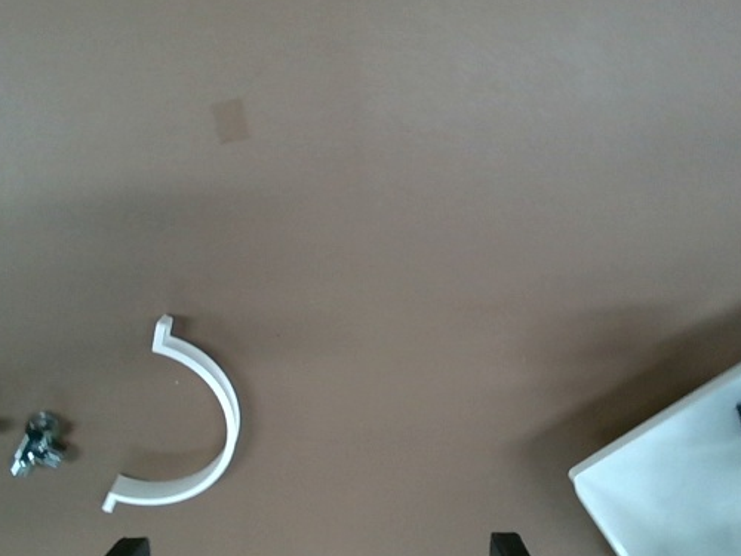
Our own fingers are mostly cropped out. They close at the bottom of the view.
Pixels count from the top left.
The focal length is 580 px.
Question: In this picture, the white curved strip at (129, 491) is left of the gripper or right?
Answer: That's left.

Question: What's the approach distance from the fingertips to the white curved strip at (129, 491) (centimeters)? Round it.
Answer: Close to 35 cm.

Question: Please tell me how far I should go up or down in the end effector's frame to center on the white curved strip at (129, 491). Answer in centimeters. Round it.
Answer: You'd move 12 cm down.

